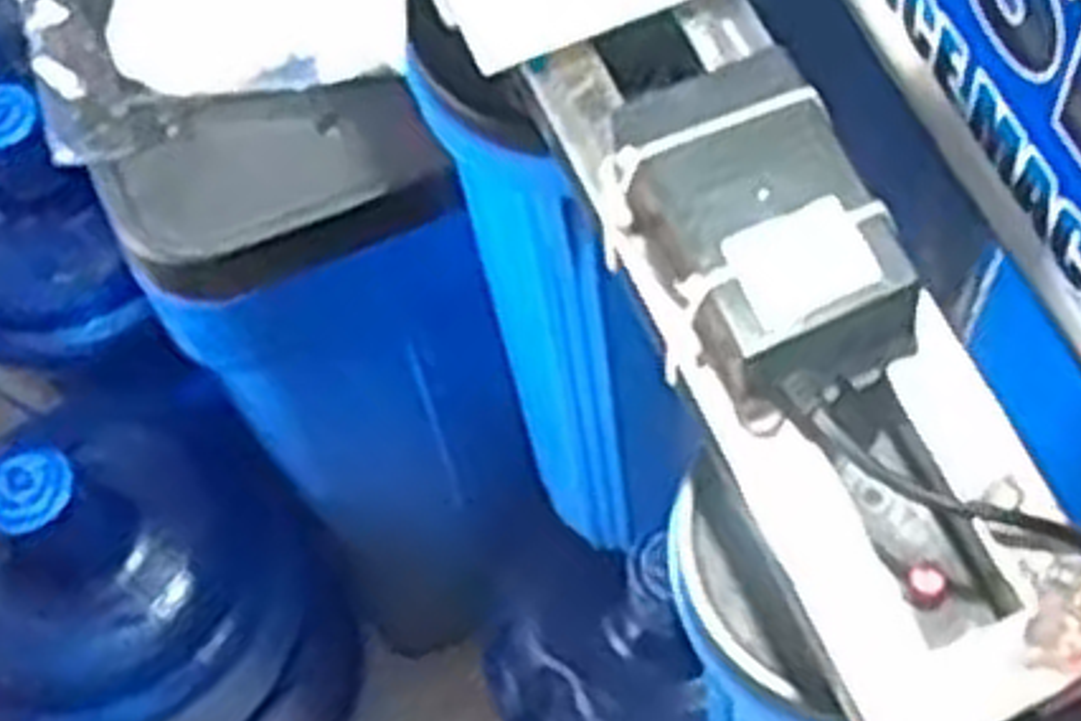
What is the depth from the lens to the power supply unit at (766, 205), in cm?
52.4
